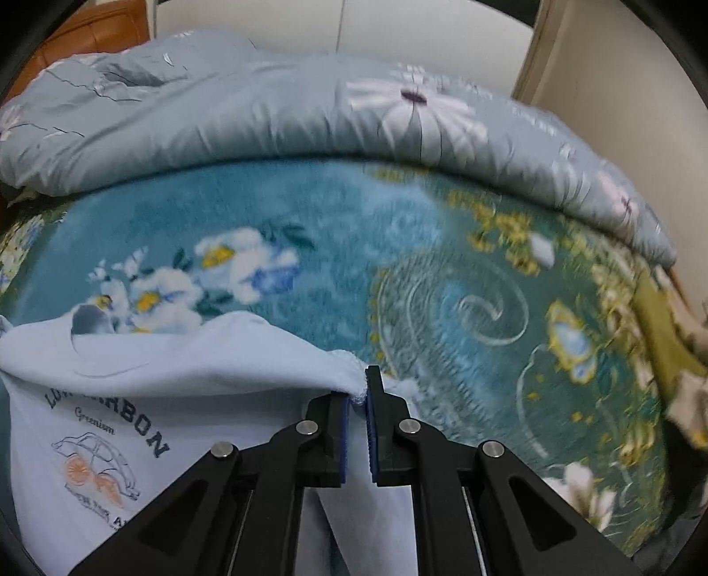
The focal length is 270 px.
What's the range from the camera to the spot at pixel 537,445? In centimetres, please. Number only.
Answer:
14.6
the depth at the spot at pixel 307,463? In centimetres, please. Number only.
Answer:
6.6
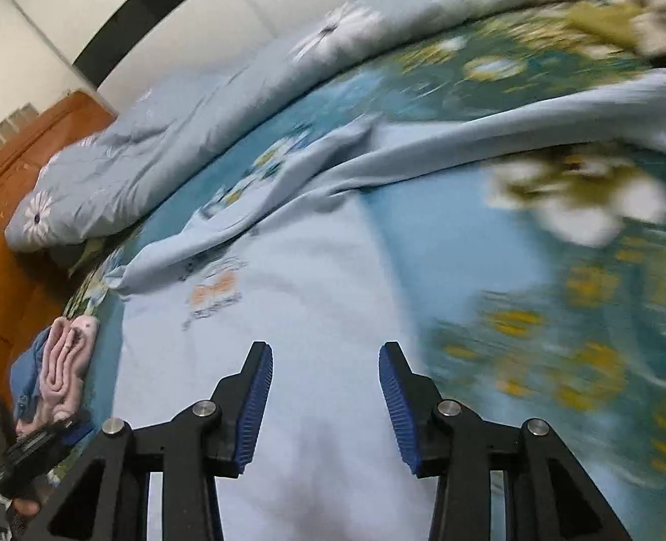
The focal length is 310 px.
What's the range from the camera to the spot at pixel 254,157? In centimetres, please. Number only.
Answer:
45.9
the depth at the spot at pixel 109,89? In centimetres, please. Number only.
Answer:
124.5
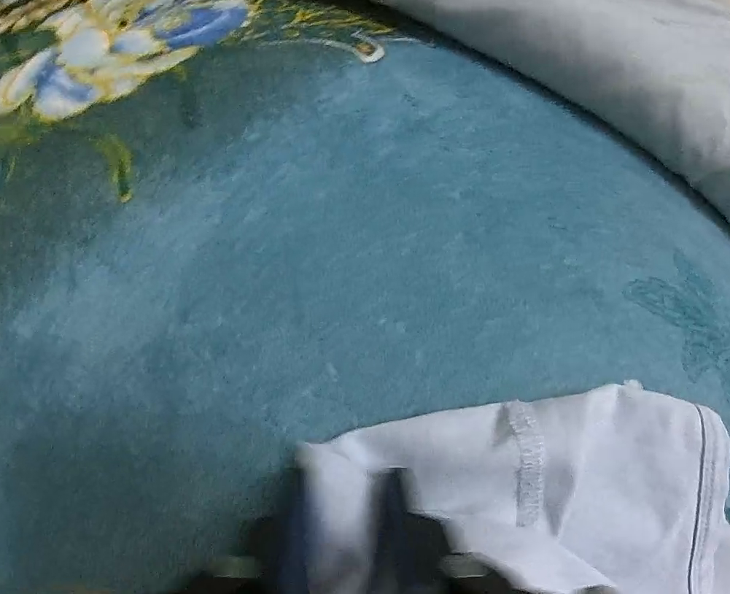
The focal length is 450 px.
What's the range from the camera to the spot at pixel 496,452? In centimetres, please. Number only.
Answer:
12.1
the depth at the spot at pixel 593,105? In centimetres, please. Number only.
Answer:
22.3
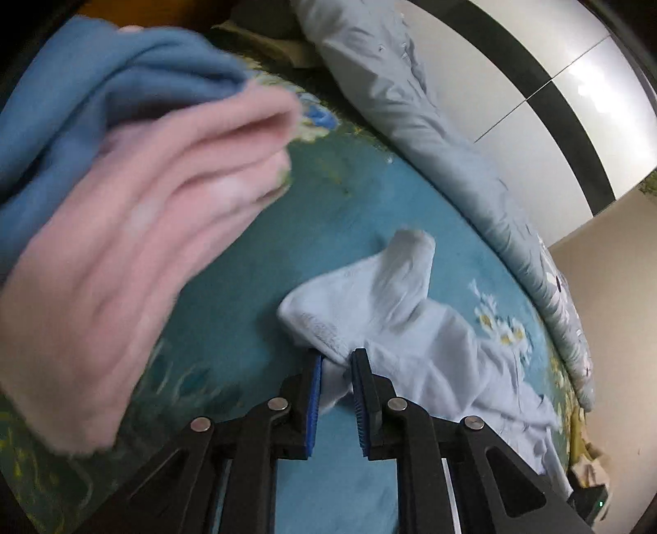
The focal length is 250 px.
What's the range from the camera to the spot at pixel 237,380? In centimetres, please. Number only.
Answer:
11.4
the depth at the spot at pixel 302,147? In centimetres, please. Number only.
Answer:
23.5
